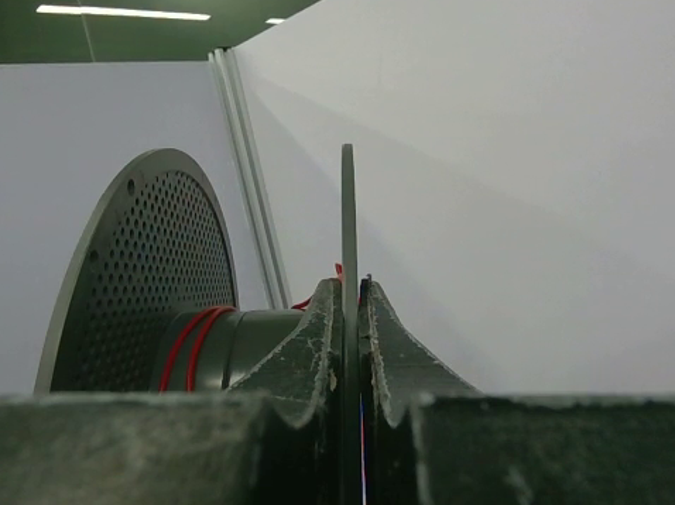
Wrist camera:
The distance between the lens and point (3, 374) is 27.6 inches.
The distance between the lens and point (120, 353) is 5.9 inches.
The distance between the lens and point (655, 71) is 19.2 inches.
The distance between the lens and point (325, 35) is 30.0 inches.
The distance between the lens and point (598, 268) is 22.6 inches.
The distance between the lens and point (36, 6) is 72.2 inches.
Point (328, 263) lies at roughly 34.3 inches from the camera.
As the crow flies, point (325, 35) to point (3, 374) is 23.9 inches.
